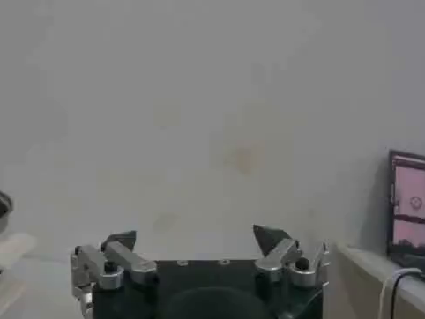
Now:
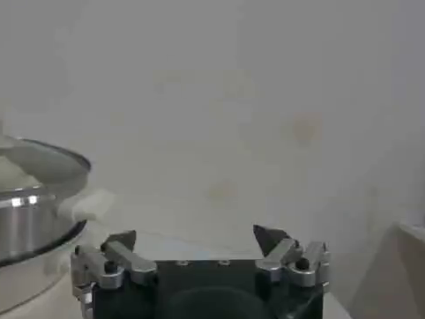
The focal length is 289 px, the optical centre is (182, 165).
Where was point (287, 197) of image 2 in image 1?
[231, 224]
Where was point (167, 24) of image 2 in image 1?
[109, 59]
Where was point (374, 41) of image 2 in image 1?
[303, 78]
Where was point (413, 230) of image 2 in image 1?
[347, 251]
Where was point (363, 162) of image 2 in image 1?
[300, 188]
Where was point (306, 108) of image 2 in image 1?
[245, 139]
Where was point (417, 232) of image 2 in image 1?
[350, 253]
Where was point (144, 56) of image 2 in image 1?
[87, 90]
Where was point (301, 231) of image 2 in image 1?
[247, 257]
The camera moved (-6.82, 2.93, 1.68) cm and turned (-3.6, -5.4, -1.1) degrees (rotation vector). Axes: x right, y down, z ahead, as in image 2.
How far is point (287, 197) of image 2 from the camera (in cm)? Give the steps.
In image 1: (231, 224)
Lens distortion: small
Corrected for the turn = (231, 224) rotated by (3.6, 5.4, 1.1) degrees = (258, 207)
Parallax in x = 258 - 287 = -29 px
Pixels from centre = 258 - 182 = 76 px
Depth = (focal length * move right - pixels from centre * move ahead) / parallax = (289 * (-6.82) - 76 * 1.68) / (-29) = (-1970.98 - 127.68) / (-29) = -2098.66 / (-29) = 72.4 cm
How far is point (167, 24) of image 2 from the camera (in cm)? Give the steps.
In image 1: (109, 59)
Lens distortion: small
Corrected for the turn = (109, 59) rotated by (3.6, 5.4, 1.1) degrees = (138, 39)
Parallax in x = 138 - 167 = -29 px
Pixels from centre = 138 - 182 = -44 px
Depth = (focal length * move right - pixels from centre * move ahead) / parallax = (289 * (-6.82) - (-44) * 1.68) / (-29) = (-1970.98 - (-73.92)) / (-29) = -1897.06 / (-29) = 65.4 cm
